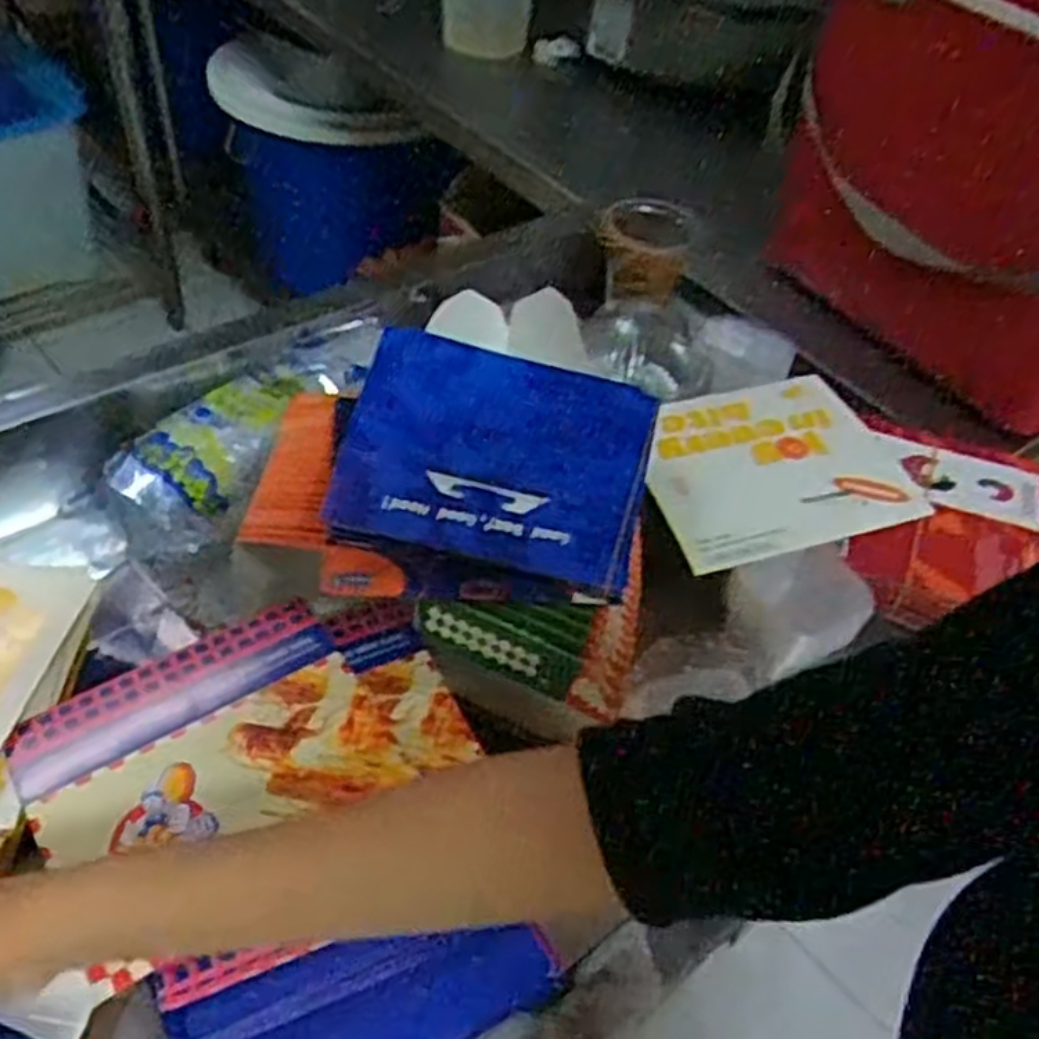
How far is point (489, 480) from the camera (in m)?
0.57
